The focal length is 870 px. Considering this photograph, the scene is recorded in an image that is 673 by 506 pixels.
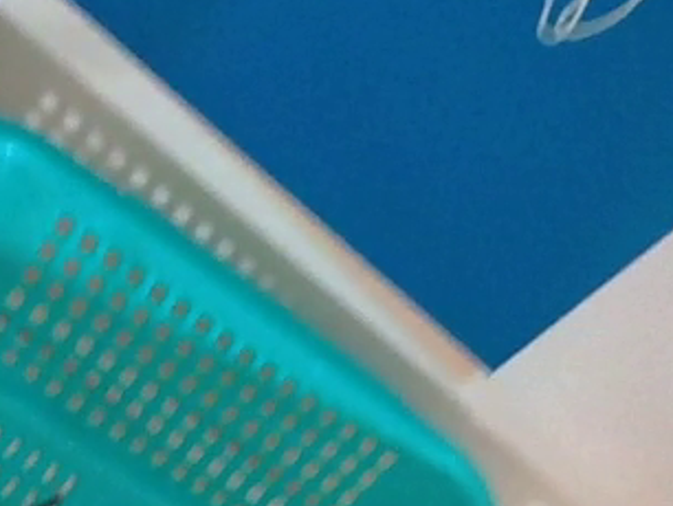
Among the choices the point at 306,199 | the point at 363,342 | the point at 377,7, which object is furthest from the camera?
the point at 363,342

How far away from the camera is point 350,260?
1.223 ft

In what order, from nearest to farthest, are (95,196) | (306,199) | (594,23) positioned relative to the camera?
1. (594,23)
2. (95,196)
3. (306,199)

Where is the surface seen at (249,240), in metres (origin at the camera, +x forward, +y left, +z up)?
(0.389, 0.037, 0.004)

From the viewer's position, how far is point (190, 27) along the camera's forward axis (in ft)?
1.150

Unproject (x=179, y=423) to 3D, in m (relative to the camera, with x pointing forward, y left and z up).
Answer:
(0.374, 0.066, -0.073)

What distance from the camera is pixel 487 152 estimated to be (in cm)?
32.5

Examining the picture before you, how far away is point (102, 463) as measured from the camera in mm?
381

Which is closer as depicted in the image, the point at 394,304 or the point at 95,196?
the point at 95,196

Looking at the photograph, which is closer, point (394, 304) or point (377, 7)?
point (377, 7)

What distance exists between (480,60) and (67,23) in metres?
0.170

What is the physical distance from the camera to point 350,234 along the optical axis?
14.41 inches

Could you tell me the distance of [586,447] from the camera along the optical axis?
370mm

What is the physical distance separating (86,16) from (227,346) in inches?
5.52

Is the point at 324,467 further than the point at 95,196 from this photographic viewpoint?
Yes

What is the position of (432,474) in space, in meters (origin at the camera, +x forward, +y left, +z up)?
(0.354, -0.040, -0.093)

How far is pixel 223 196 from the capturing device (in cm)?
38.3

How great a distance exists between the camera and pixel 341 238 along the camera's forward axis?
36.9cm

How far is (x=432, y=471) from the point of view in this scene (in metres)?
0.354

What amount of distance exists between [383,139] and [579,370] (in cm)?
12.5

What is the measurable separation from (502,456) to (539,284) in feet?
0.315

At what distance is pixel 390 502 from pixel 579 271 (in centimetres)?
12.7

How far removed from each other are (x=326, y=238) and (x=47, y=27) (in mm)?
139
